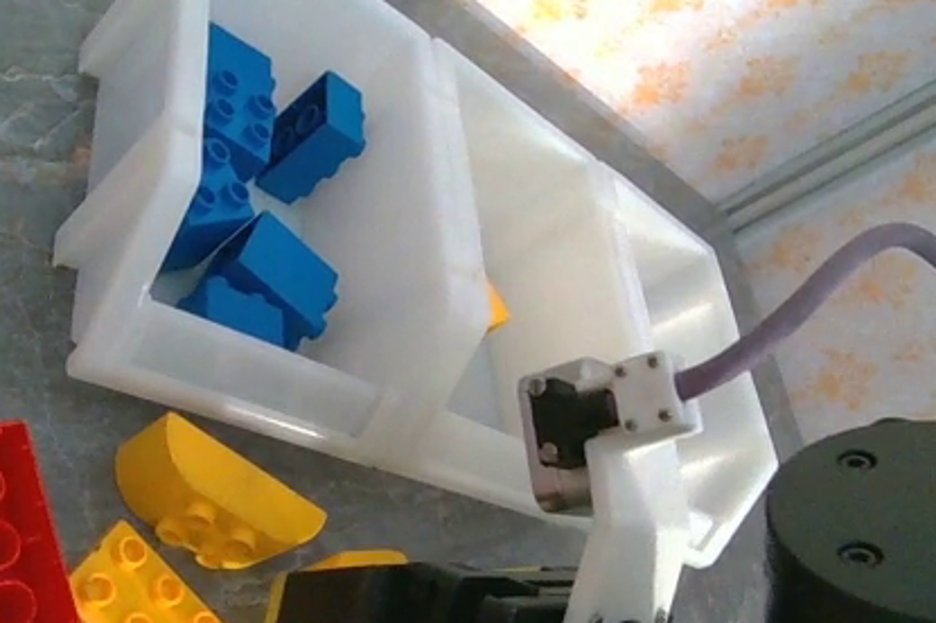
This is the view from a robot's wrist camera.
Say the depth of the yellow brick @ (147,621).
Answer:
25.3 cm, roughly.
Estimate the camera's range to the blue lego @ (323,125).
Answer:
35.1 cm.
How big is the blue lego @ (323,125) along its longest side?
Answer:
It's about 5.7 cm long.
